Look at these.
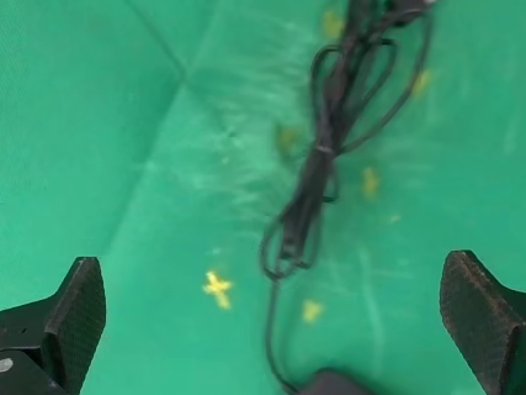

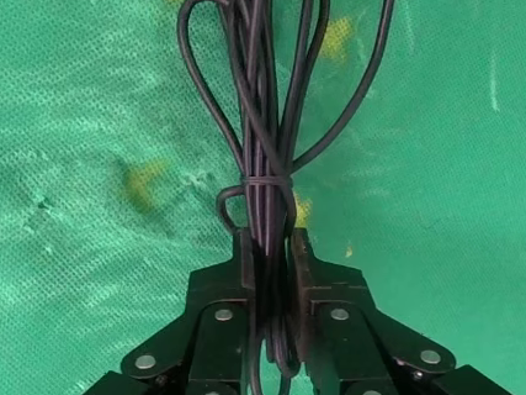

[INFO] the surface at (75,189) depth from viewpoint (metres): 0.155
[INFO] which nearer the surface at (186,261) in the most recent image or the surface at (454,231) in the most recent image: surface at (186,261) in the most recent image
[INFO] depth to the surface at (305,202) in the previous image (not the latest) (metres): 0.281
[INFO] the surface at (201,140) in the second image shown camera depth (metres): 0.167
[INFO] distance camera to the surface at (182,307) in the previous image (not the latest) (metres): 0.278
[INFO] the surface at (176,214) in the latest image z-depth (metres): 0.168
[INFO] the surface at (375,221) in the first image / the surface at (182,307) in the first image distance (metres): 0.116
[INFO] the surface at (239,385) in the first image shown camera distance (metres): 0.298
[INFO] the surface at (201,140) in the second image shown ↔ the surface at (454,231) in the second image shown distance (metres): 0.112
